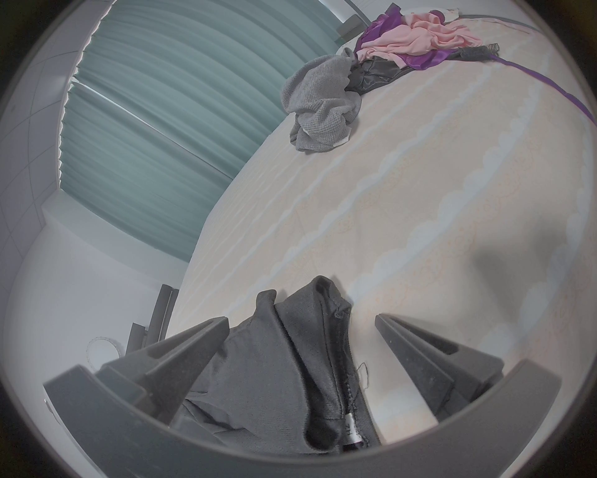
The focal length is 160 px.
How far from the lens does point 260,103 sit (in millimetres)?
1064

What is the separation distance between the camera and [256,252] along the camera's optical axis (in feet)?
0.812

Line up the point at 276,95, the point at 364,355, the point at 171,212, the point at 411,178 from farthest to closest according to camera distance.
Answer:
the point at 171,212
the point at 276,95
the point at 411,178
the point at 364,355

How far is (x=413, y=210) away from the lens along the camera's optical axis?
101mm

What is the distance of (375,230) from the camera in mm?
119

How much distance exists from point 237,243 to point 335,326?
0.287 meters

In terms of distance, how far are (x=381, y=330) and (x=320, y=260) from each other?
0.263 ft

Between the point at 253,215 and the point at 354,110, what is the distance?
288 millimetres

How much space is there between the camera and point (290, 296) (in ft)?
0.458

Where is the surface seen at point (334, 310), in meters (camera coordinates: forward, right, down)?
(0.105, 0.025, 0.050)

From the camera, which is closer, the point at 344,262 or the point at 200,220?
the point at 344,262

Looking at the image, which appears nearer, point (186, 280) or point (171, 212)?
point (186, 280)

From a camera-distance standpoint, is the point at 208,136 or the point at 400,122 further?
the point at 208,136

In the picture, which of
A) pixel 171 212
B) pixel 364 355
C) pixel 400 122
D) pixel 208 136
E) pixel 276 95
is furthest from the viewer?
pixel 171 212

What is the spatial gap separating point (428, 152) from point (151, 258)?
285.3 centimetres

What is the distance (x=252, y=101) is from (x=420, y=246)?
60.70 inches

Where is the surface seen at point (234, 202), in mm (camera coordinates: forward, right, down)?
(615, -257, -145)

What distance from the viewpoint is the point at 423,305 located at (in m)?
0.074

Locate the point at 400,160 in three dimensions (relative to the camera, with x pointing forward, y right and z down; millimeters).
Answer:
(126, 96, -74)

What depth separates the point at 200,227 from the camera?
6.259ft

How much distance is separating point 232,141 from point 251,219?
1324mm

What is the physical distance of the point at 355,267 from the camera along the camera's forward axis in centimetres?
11.8

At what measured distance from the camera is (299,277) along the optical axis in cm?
15.5
